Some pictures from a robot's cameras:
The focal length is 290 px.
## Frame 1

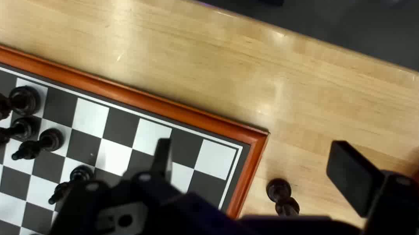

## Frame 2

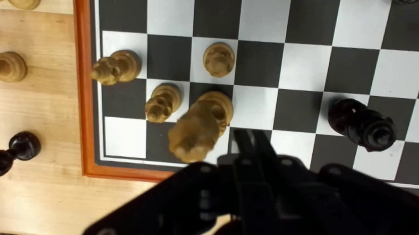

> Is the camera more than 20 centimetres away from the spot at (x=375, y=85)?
yes
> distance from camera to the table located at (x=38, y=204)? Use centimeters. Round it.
33 centimetres
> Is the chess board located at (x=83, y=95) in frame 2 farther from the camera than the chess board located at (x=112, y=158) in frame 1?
no
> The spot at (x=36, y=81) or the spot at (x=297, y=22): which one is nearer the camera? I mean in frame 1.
the spot at (x=36, y=81)
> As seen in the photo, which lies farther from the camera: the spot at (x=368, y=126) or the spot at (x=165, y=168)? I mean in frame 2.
the spot at (x=165, y=168)
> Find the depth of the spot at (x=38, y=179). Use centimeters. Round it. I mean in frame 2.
32 centimetres
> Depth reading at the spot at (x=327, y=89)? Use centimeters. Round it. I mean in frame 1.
33 centimetres
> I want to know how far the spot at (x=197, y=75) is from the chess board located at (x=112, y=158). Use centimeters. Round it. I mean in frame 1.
15 centimetres
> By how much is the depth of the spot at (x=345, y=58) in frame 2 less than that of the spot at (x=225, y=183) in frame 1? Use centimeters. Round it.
10 centimetres
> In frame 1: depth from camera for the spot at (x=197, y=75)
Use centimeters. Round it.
33 centimetres
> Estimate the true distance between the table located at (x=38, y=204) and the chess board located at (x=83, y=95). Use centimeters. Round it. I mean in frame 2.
15 centimetres
